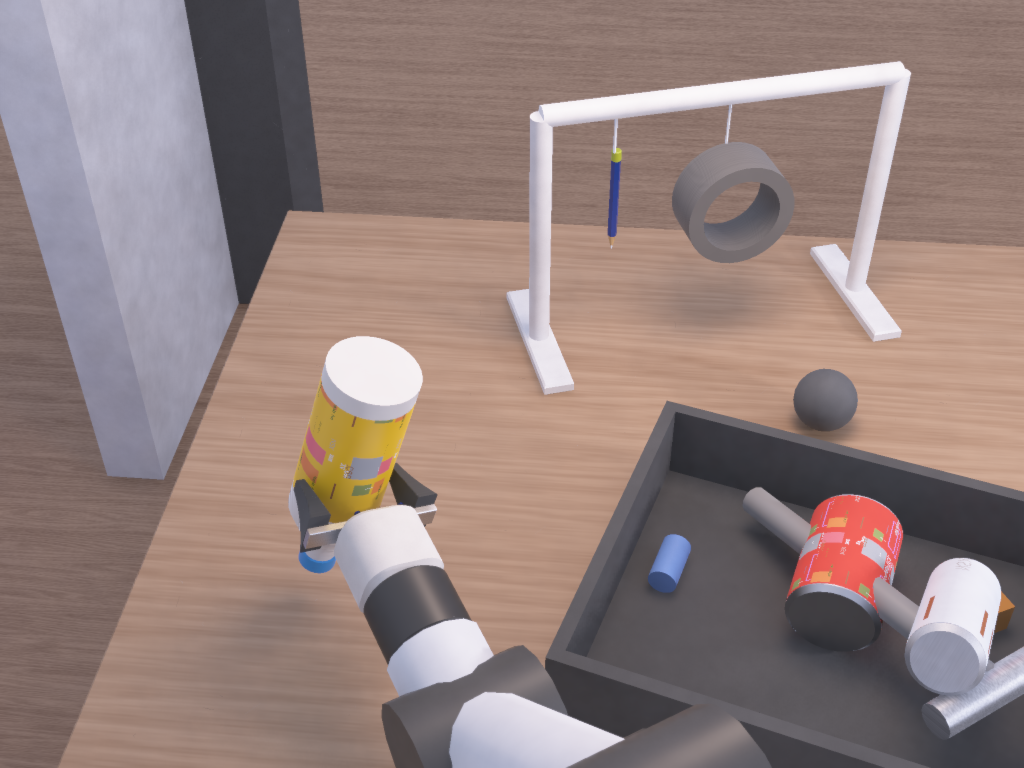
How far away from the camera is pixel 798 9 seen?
3.413m

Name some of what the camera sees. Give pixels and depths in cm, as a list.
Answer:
- ball (825, 400): 117.3 cm
- can (954, 627): 86.4 cm

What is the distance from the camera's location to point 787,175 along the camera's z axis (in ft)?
9.135

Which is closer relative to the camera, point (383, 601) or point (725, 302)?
point (383, 601)

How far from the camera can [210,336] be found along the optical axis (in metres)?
2.282

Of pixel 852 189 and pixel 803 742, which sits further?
pixel 852 189

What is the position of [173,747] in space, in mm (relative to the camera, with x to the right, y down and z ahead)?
(-252, 270, 955)

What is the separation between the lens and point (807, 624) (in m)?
1.002

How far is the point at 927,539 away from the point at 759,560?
0.149 meters

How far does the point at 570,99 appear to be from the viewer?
304.6cm

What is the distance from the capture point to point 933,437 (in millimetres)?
1205

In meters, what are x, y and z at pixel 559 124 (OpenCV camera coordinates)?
(0.042, -0.231, 1.143)

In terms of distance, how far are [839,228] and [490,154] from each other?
2.551ft

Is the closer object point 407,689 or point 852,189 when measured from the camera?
point 407,689

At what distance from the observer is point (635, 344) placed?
131.2cm

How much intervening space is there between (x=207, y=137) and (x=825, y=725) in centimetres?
160.1

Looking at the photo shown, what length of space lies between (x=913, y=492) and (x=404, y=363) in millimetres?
457

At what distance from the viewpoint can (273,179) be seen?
225.0 cm
